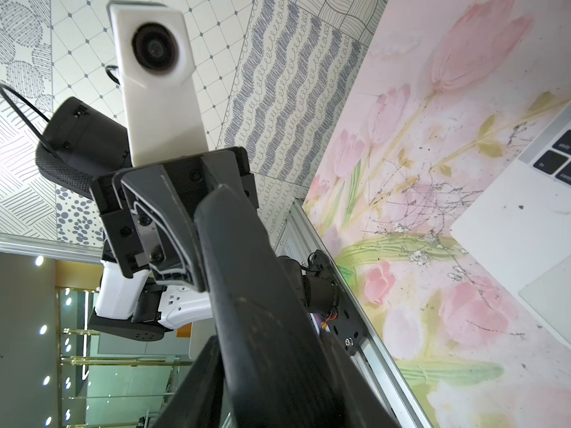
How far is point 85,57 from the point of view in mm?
431

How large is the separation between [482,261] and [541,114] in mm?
145

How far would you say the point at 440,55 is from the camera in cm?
36.4

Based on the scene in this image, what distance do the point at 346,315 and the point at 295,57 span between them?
1.678 ft

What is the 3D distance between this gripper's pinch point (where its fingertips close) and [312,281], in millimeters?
357

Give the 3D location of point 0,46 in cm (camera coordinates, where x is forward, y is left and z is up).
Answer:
(39.0, 51.6, 28.1)

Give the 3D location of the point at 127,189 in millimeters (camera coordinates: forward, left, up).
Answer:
(125, 87, 13)

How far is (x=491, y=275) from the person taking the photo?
0.865ft

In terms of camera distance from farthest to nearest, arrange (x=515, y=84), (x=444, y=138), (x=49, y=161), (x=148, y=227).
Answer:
(x=444, y=138)
(x=515, y=84)
(x=49, y=161)
(x=148, y=227)

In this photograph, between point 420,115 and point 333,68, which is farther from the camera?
point 333,68

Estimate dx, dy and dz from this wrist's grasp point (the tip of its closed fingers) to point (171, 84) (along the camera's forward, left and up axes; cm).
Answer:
(3.3, 5.9, 11.7)

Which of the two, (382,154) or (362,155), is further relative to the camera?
(362,155)

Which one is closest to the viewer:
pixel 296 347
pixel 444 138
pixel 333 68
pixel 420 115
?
pixel 296 347

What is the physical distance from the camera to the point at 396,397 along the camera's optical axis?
0.331 m

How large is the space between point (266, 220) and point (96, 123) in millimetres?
564

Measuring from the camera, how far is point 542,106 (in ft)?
0.823

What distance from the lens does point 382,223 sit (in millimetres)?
405

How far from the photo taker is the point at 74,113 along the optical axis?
0.570ft

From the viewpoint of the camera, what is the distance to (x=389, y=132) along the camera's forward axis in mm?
427

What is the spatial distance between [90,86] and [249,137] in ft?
1.117

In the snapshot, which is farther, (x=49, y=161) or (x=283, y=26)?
(x=283, y=26)

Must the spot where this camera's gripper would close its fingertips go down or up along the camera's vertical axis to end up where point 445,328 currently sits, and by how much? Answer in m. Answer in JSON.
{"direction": "down", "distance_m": 0.074}

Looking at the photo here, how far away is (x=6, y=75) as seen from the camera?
16.16 inches

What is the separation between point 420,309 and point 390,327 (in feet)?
0.183

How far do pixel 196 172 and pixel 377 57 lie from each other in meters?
0.498

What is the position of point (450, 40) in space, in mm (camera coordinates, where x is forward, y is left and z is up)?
(353, -232, 230)

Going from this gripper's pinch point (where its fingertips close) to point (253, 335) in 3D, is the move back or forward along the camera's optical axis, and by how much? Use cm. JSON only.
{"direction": "back", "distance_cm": 3.7}
